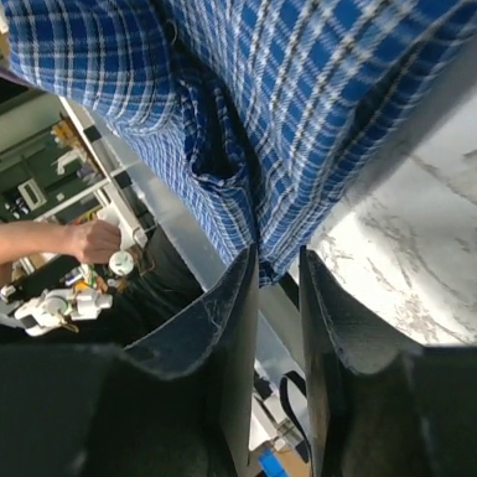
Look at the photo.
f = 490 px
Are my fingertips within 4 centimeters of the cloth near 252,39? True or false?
False

